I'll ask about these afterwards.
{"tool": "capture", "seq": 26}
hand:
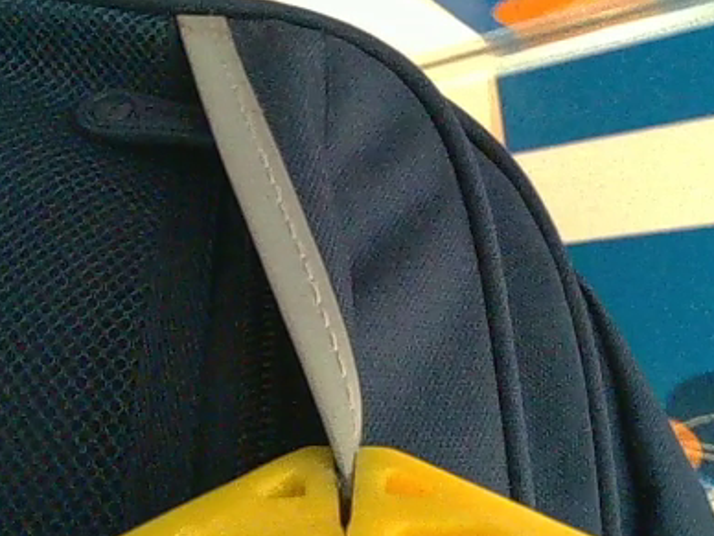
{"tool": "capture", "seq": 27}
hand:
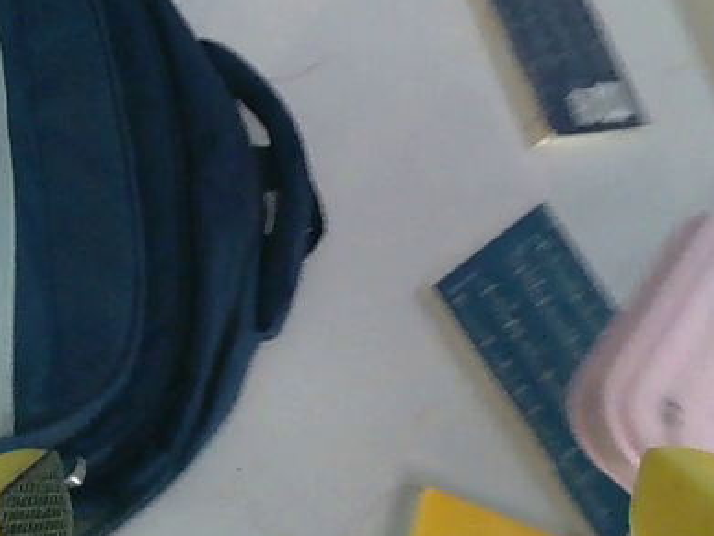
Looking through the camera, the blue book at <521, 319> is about 45 centimetres away.
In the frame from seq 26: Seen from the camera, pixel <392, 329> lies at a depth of 12 centimetres.
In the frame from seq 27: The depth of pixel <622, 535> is 43 centimetres.
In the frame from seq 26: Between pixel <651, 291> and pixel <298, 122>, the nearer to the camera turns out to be pixel <298, 122>.
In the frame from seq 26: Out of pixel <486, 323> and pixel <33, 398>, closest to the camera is pixel <33, 398>.
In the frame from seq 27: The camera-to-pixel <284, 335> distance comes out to 38 centimetres.
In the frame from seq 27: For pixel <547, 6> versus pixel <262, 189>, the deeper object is pixel <547, 6>.
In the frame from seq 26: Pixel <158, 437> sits 10 centimetres from the camera.
